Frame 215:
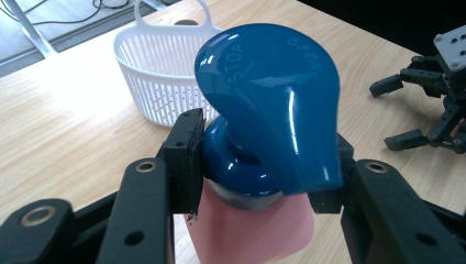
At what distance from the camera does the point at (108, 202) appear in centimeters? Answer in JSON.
{"result_cm": 7.2}

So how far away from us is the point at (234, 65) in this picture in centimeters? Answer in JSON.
{"result_cm": 6.6}

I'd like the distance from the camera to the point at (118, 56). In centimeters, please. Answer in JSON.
{"result_cm": 26.6}

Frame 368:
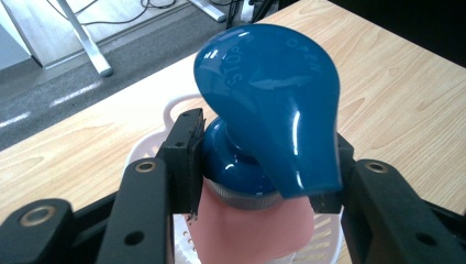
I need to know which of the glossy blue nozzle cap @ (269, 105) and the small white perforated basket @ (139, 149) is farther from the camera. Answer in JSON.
{"result": "small white perforated basket"}

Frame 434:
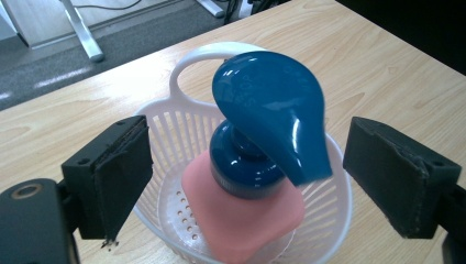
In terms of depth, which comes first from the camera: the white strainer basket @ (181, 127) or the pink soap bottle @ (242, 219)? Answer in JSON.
{"result": "pink soap bottle"}

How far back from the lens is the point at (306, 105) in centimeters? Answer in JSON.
{"result_cm": 6.2}

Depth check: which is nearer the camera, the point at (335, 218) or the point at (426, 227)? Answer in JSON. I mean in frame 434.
{"result": "point at (426, 227)"}

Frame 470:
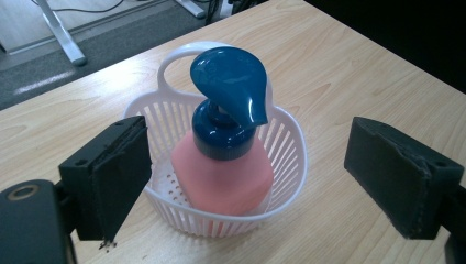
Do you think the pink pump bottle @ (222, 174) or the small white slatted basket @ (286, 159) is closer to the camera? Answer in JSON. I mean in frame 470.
{"result": "pink pump bottle"}

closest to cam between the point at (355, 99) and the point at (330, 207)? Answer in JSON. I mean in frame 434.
{"result": "point at (330, 207)"}

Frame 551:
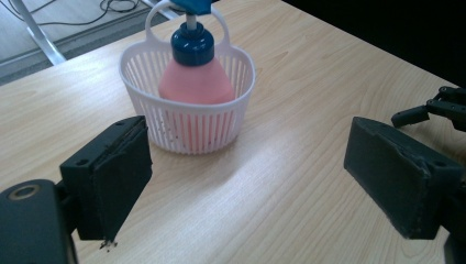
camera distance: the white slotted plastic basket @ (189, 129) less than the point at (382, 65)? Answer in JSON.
{"result": true}

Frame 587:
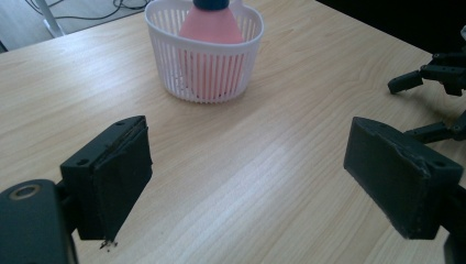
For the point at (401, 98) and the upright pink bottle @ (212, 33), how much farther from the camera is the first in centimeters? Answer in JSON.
{"result_cm": 10.9}

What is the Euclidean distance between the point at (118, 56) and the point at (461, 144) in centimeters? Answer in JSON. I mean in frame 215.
{"result_cm": 37.8}

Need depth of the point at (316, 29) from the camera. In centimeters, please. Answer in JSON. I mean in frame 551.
{"result_cm": 47.5}

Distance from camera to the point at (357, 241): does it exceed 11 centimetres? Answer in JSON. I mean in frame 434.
{"result": true}

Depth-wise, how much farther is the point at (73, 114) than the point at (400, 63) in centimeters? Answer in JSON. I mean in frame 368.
{"result_cm": 81.6}

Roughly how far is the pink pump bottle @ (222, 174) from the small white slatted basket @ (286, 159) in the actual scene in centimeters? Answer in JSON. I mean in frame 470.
{"result_cm": 7.0}

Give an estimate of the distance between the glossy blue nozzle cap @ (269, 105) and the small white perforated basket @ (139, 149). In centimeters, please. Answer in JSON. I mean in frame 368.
{"result_cm": 13.6}

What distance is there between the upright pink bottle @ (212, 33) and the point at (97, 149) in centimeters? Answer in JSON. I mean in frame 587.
{"result_cm": 21.0}

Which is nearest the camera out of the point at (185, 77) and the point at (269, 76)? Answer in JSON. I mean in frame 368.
{"result": "point at (269, 76)"}

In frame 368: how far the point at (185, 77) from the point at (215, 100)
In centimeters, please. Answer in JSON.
{"result_cm": 28.8}

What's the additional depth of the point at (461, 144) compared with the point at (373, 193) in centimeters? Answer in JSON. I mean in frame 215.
{"result_cm": 18.2}

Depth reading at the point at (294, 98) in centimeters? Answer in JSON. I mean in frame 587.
{"result_cm": 33.8}

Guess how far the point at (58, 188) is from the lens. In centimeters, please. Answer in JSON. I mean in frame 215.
{"result_cm": 26.2}

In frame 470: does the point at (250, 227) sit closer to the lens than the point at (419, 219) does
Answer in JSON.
{"result": false}

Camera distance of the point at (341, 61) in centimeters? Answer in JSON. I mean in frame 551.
{"result_cm": 41.8}

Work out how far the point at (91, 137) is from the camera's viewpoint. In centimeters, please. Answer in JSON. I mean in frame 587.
{"result_cm": 27.2}

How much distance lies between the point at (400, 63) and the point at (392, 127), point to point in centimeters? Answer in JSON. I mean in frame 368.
{"result_cm": 12.0}

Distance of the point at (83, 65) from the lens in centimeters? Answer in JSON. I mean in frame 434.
{"result_cm": 122.3}

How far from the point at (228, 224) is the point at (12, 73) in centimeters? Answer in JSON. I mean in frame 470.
{"result_cm": 153.4}

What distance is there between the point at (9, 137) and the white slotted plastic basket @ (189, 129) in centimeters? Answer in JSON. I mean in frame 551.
{"result_cm": 23.4}

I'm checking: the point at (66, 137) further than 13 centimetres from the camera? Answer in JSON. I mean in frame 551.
{"result": true}

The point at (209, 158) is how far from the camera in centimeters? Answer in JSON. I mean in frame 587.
{"result_cm": 26.8}

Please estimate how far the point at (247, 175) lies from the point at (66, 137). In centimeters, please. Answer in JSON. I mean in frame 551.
{"result_cm": 22.6}

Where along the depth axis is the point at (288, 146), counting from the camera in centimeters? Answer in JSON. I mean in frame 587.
{"result_cm": 28.6}

